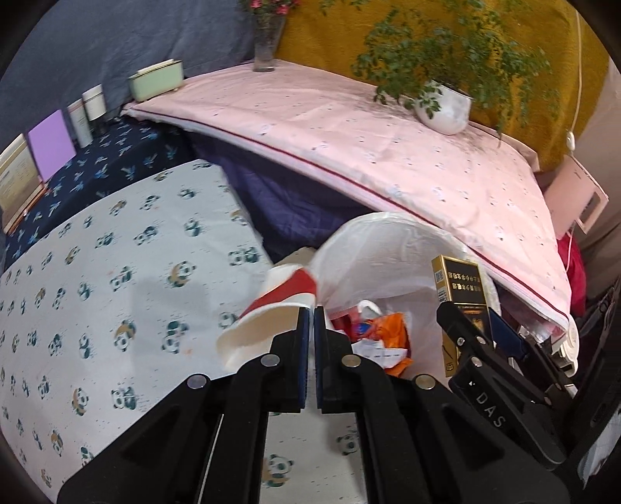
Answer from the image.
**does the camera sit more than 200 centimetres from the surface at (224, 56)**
No.

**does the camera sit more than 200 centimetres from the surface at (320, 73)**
No.

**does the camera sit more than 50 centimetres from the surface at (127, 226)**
No.

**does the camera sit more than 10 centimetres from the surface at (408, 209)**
Yes.

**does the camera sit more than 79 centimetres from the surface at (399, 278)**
No.

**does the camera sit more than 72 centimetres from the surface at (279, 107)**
No.

